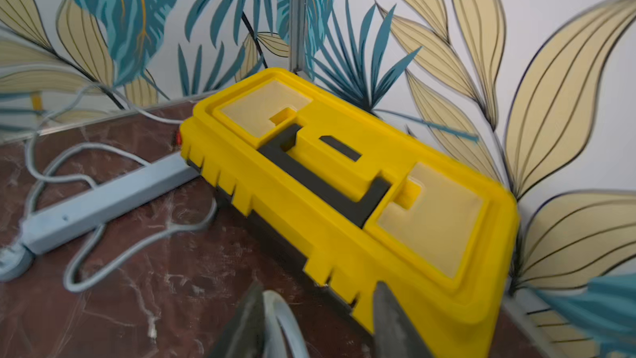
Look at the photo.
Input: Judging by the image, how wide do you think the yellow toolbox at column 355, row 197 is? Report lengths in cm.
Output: 17.2 cm.
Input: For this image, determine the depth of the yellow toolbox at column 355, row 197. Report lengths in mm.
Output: 264 mm.
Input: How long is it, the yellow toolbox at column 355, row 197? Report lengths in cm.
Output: 33.5 cm.
